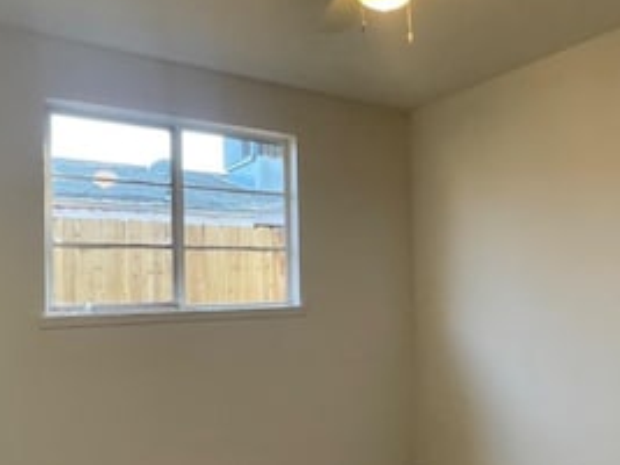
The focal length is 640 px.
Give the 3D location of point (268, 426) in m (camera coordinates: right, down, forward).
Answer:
(-0.18, 1.00, 3.30)

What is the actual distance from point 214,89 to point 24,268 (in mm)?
1187

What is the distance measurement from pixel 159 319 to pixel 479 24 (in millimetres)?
1923

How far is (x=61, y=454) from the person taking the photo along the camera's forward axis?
9.27 feet

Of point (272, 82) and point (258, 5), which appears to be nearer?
point (258, 5)

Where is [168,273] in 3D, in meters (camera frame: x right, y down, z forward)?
(-0.63, 0.21, 3.20)

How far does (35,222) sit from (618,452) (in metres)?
2.63

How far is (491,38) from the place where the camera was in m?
2.77

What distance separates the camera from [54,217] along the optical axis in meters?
2.97

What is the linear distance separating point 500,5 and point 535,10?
152 mm

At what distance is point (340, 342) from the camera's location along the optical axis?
3.55m

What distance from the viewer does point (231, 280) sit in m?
3.36

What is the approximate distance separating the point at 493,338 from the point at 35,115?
90.8 inches

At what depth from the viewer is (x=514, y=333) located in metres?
3.07

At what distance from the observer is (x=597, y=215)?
8.74ft

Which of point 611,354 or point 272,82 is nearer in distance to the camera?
point 611,354

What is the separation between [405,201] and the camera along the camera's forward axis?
3810mm

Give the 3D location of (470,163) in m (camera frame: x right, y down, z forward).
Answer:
(0.90, -0.37, 3.41)

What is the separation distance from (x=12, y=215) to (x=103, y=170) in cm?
44

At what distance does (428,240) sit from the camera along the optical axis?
12.1 feet
